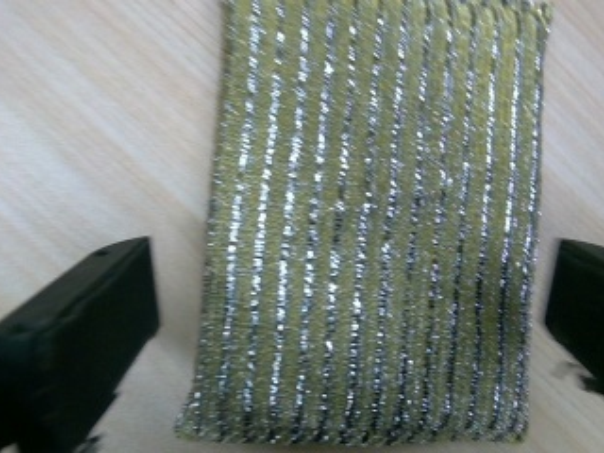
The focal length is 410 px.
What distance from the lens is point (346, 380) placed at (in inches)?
4.42

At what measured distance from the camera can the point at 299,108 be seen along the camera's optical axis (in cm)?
11.7

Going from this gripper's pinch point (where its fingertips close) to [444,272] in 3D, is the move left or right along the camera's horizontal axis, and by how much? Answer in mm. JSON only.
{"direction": "right", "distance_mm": 24}

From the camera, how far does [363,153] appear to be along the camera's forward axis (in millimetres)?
118

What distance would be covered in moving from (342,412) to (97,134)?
0.105 meters

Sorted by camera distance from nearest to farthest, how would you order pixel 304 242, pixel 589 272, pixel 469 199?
1. pixel 589 272
2. pixel 304 242
3. pixel 469 199

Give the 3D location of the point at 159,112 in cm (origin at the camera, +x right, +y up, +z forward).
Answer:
(-4.1, 3.3, 11.9)

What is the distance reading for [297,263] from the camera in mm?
100

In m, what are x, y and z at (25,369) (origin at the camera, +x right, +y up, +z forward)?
(-0.038, -0.020, 0.057)

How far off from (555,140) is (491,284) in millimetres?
57

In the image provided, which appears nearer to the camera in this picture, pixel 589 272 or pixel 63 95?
pixel 589 272

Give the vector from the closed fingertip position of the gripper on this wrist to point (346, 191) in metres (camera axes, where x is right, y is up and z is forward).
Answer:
(0.001, 0.018, 0.001)

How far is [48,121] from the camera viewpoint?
0.383ft

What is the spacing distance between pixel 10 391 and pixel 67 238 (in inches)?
2.60

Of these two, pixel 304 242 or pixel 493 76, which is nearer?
pixel 304 242

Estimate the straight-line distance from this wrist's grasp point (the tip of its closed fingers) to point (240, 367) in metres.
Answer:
0.042

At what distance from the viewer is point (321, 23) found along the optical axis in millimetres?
118

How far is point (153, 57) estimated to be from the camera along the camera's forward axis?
11.9cm

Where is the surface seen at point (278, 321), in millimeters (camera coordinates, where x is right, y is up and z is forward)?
(-6, -24, 101)

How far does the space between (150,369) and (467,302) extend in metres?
0.088

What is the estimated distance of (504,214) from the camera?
12.1 centimetres

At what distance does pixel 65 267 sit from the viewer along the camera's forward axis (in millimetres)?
116

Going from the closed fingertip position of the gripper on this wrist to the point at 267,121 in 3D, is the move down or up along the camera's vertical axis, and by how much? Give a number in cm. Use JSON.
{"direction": "up", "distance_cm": 3.8}

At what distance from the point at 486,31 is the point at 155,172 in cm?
10.7

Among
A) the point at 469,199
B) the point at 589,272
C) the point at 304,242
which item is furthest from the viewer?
the point at 469,199

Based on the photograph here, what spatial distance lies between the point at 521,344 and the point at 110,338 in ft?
0.341

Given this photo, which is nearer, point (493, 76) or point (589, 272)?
point (589, 272)
